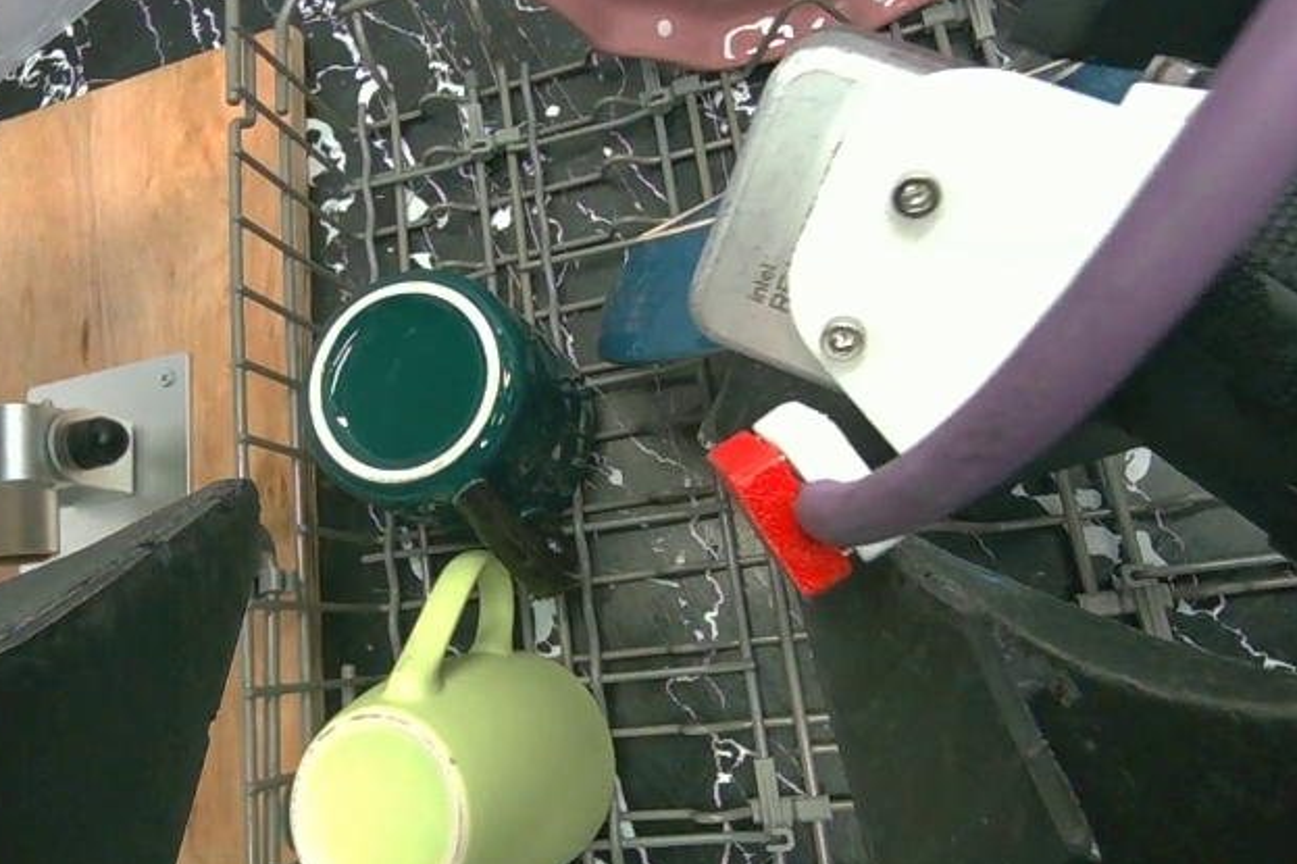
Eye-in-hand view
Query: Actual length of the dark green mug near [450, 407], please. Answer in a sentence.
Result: A ruler laid along the dark green mug near [450, 407] would read about 113 mm.
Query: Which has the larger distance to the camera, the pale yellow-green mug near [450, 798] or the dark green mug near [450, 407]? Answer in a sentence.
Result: Of the pale yellow-green mug near [450, 798] and the dark green mug near [450, 407], the more remote from the camera is the dark green mug.
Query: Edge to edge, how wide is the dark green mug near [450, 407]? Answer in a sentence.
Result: In reality, the dark green mug near [450, 407] is 71 mm wide.
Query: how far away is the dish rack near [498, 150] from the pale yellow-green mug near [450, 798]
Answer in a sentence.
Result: As the crow flies, the pale yellow-green mug near [450, 798] to the dish rack near [498, 150] is 281 mm.
